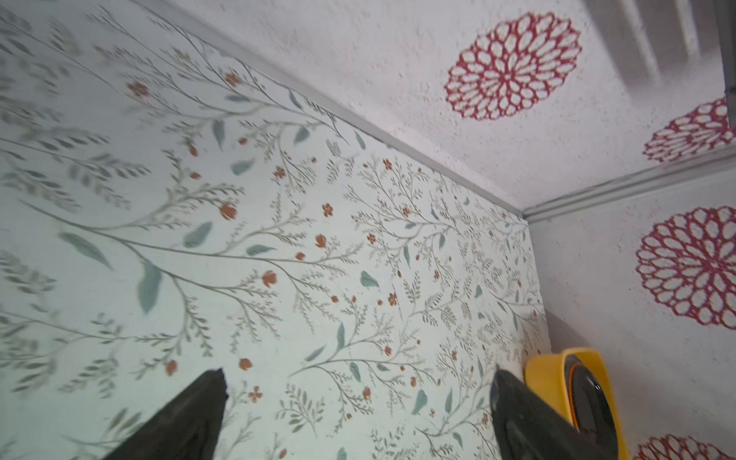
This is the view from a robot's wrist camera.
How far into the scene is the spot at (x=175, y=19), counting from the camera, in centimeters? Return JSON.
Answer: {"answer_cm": 28.8}
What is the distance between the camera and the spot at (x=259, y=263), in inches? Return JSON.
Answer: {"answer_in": 11.0}
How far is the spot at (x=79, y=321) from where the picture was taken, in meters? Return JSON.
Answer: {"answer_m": 0.190}
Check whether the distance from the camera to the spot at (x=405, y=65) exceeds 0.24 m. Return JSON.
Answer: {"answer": true}
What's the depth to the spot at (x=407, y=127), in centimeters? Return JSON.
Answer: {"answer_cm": 50.2}
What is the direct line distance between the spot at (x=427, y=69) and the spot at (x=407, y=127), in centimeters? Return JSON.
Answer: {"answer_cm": 11.4}
